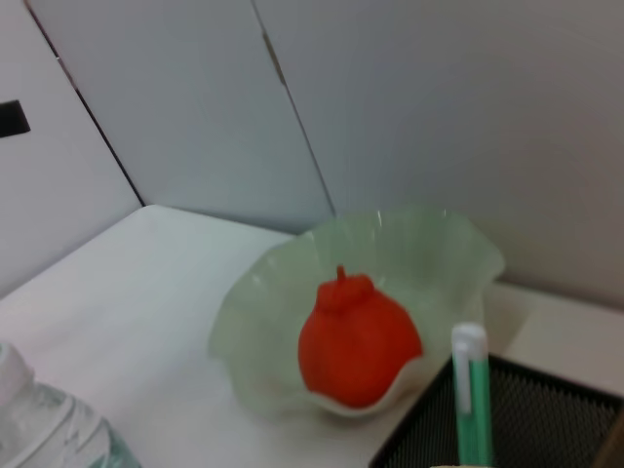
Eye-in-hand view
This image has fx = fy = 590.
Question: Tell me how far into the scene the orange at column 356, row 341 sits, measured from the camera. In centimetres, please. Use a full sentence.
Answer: The estimated depth of the orange at column 356, row 341 from the camera is 38.2 cm.

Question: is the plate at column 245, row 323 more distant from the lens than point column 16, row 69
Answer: no

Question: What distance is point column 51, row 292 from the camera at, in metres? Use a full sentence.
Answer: From the viewpoint of this photo, point column 51, row 292 is 0.729 m away.

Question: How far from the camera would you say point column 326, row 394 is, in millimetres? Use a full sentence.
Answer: Point column 326, row 394 sits 393 mm from the camera.

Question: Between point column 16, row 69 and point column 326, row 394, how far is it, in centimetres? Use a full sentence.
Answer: Point column 16, row 69 lies at a distance from point column 326, row 394 of about 60.0 cm.

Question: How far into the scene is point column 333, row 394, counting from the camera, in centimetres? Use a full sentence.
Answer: The depth of point column 333, row 394 is 38.7 cm.

